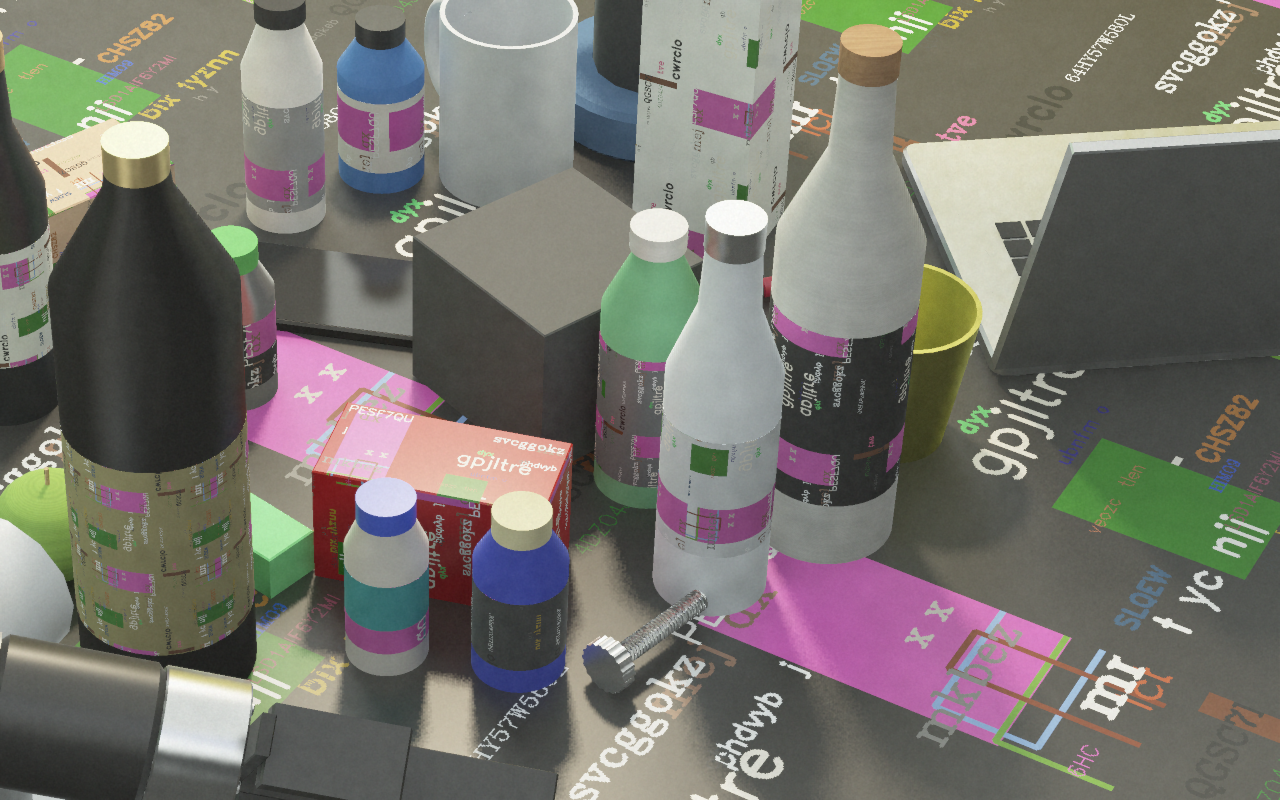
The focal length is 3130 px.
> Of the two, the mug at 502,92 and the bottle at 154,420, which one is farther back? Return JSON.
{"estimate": "mug"}
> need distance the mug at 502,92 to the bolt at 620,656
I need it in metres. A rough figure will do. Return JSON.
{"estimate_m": 0.4}
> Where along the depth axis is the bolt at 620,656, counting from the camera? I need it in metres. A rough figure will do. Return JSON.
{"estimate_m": 1.6}
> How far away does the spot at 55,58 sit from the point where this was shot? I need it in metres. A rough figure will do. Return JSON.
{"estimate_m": 2.0}
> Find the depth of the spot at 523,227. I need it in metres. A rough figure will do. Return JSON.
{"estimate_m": 1.7}
